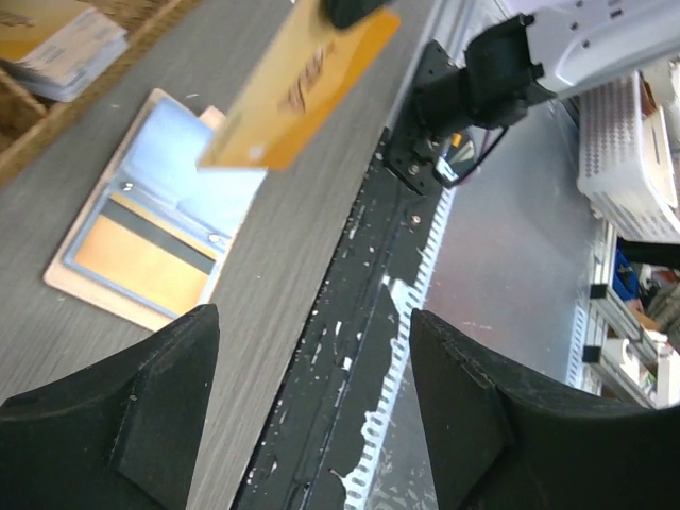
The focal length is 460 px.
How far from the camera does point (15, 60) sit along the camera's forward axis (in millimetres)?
221

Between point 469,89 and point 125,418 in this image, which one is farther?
point 469,89

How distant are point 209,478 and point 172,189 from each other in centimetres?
21.0

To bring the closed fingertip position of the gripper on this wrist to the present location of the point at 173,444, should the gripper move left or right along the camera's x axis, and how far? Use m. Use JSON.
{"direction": "left", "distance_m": 0.028}

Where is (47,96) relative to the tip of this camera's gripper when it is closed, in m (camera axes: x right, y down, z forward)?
(-0.146, -0.103, 0.086)

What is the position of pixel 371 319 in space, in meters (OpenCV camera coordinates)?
(0.030, 0.062, 0.447)

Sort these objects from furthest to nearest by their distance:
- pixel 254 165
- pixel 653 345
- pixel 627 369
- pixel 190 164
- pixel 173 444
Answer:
pixel 653 345, pixel 627 369, pixel 190 164, pixel 254 165, pixel 173 444

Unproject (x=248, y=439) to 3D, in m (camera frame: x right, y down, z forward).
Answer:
(-0.071, 0.141, 0.348)

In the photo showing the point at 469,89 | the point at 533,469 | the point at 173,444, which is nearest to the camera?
the point at 533,469

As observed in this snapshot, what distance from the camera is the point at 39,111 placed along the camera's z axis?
227 mm

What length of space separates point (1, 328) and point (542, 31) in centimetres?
46.6

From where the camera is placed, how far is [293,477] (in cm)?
37.0

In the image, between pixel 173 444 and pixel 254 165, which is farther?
pixel 254 165

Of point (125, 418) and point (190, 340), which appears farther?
point (190, 340)

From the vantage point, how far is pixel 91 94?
0.861ft

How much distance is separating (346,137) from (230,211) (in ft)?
0.542

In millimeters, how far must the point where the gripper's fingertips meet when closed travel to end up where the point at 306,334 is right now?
254

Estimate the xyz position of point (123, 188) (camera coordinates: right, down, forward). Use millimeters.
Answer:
(-147, -45, 304)

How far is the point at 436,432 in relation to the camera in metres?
0.114

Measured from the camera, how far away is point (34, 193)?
10.74 inches

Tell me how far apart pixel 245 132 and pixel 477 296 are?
45.4cm

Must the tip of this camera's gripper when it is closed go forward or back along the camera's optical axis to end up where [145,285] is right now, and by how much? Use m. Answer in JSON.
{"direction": "forward", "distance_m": 0.154}

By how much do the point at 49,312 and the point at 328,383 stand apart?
0.229 metres

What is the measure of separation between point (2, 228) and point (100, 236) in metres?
0.053

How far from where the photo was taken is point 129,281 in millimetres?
296

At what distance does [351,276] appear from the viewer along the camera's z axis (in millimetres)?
441

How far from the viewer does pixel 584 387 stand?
29.01 inches
